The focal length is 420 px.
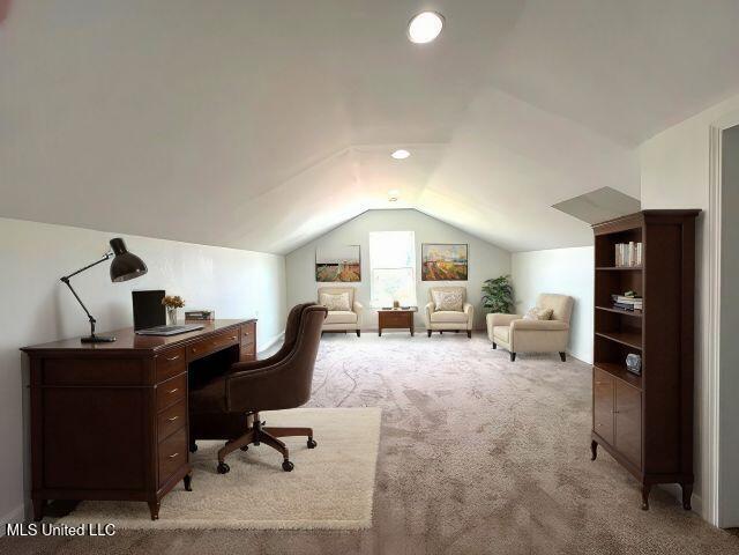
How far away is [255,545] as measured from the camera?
2004 millimetres

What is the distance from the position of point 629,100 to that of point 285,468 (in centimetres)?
307

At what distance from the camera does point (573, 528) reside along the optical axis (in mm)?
2092

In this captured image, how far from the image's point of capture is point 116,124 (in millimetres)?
1962

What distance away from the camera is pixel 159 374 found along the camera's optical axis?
2197 mm

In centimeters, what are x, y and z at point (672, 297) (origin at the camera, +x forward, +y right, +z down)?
(232, 167, 11)

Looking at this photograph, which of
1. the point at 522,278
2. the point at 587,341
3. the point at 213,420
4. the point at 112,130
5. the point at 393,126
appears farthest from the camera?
the point at 522,278

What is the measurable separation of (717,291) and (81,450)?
11.0ft

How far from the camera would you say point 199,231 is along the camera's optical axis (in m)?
4.17

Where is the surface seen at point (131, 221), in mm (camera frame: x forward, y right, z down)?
(3016, -1712, -402)

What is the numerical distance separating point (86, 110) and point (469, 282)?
317 inches

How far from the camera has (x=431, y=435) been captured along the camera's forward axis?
328 centimetres

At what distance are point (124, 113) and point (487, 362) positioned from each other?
5.21m

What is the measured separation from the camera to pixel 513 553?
192 centimetres

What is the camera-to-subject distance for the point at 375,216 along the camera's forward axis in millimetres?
9117

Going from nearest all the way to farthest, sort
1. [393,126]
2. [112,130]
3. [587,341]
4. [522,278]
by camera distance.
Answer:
1. [112,130]
2. [393,126]
3. [587,341]
4. [522,278]

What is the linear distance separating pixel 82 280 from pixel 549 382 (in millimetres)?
4576

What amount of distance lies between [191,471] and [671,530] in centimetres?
265

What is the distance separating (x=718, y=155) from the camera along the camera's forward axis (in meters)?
2.14

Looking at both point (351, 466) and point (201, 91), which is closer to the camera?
point (201, 91)

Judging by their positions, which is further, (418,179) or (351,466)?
(418,179)

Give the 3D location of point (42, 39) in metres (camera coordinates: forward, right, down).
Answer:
(1.38, -1.07, -0.78)
